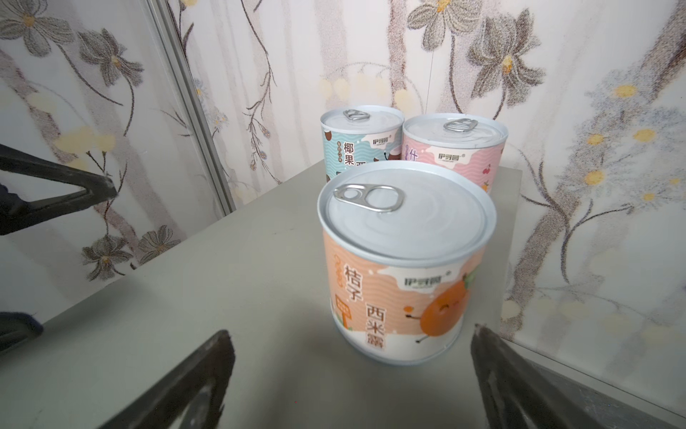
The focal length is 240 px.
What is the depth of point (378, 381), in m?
0.11
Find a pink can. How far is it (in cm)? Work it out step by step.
Pixel: (458, 142)
Endpoints: (403, 126), (500, 159)
Size in the image = √((500 - 403)² + (159 - 126)²) = 102 px
Actual size ≈ 7.3 cm
Depth = focal length × actual size / size in the image = 240 × 7.3 / 102 = 17.2 cm
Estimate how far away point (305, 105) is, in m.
0.50
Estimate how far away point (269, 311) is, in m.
0.14
